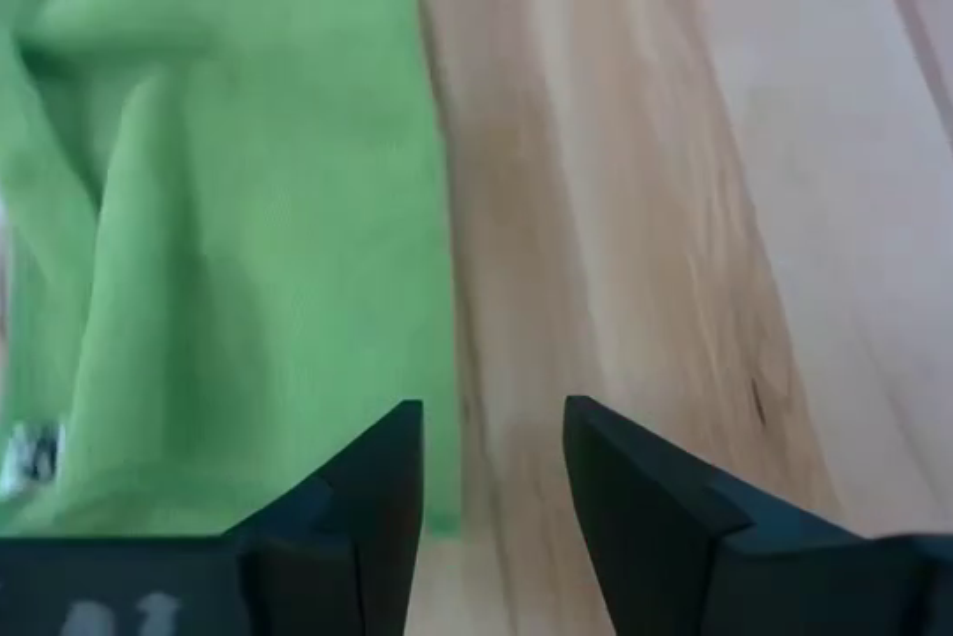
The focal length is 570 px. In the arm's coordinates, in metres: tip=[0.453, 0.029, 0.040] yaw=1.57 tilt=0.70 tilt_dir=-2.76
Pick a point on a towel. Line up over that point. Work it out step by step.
Towel: at (440, 354)
Where the gripper would land: (526, 441)
Error right in the picture ≈ -0.021 m
Error up in the picture ≈ 0.023 m
Picture right, in the arm's axes = (cos(yaw), sin(yaw)) = (cos(1.57), sin(1.57)) = (0.001, 1.000)
Picture up, in the arm's axes = (-sin(yaw), cos(yaw)) = (-1.000, 0.001)
Move = error right × picture right + error up × picture up = -0.021 × (0.001, 1.000) + 0.023 × (-1.000, 0.001) = (-0.023, -0.021) m
New position = tip + move = (0.453, 0.029) + (-0.023, -0.021) = (0.430, 0.008) m
Length of the move = √((-0.023)² + (-0.021)²) = 0.031 m
Lined up before the move (within 0.02 m)? 0.031 ≥ 0.02, so no
